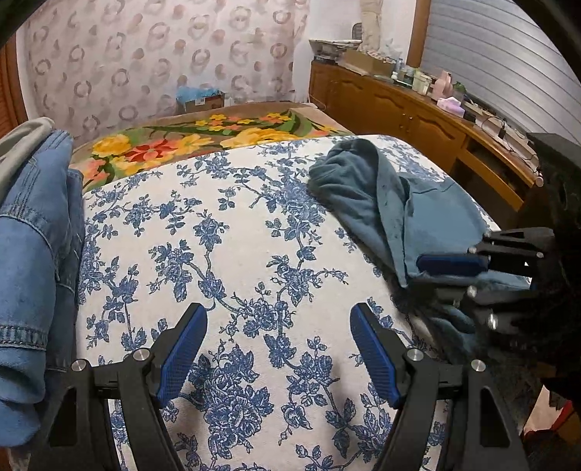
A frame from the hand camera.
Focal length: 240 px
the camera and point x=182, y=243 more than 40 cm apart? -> No
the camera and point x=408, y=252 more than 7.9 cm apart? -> Yes
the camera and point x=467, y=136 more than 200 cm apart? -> No
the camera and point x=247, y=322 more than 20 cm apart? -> No
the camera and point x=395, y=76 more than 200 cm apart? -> No
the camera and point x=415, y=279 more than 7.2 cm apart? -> Yes
